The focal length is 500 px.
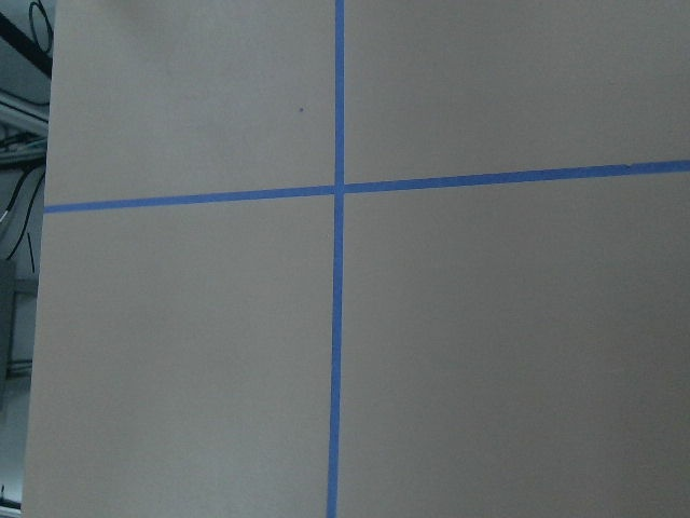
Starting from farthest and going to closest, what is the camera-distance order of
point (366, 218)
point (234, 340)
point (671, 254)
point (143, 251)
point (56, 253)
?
point (56, 253)
point (143, 251)
point (234, 340)
point (366, 218)
point (671, 254)

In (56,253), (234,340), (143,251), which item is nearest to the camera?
(234,340)

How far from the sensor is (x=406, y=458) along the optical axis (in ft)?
1.546

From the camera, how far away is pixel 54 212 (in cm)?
62.4

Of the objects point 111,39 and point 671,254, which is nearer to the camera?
point 671,254

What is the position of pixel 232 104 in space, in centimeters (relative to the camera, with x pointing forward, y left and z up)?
(56.2, 12.6, 17.6)

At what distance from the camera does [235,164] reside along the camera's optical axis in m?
0.554

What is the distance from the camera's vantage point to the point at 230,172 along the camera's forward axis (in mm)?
555

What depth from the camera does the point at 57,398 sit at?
0.600 m

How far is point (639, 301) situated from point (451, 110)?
0.792ft

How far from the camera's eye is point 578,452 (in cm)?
42.8

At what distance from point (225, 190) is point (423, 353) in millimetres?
277

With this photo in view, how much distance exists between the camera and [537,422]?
1.444 feet

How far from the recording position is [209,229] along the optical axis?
558 mm

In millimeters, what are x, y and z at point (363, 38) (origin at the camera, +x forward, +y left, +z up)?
(521, -20, 232)

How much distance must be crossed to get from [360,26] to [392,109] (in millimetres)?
100

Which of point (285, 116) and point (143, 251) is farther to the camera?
point (143, 251)

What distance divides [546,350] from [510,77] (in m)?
0.255

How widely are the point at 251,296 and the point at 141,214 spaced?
0.174 m

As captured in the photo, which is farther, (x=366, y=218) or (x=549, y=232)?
(x=366, y=218)

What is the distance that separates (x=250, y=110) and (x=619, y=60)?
1.202 feet

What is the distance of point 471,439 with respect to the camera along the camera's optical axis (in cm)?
45.5

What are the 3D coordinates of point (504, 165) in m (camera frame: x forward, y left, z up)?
(0.467, -0.148, 0.089)
